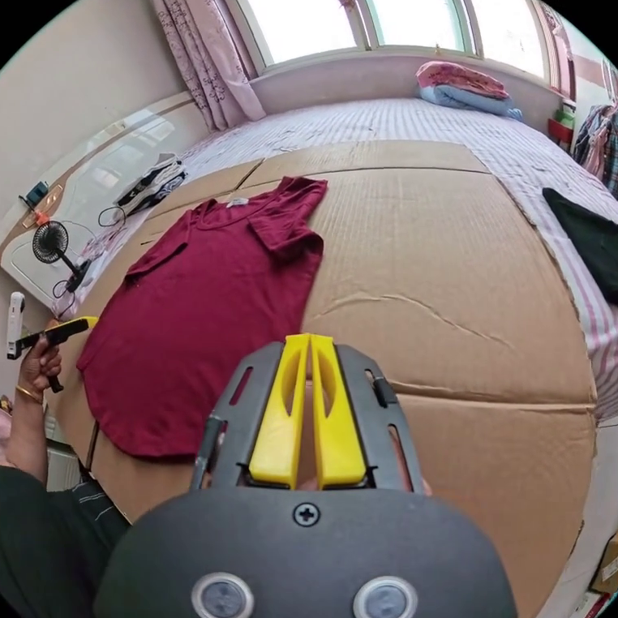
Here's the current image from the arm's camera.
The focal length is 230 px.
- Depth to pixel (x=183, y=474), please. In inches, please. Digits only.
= 10.1
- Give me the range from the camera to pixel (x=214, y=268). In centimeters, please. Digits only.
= 51.4
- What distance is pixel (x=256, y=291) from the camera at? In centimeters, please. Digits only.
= 42.0
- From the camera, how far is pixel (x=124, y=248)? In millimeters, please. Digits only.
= 932
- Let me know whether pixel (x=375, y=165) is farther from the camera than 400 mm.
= Yes.
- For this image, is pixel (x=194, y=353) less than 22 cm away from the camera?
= No.
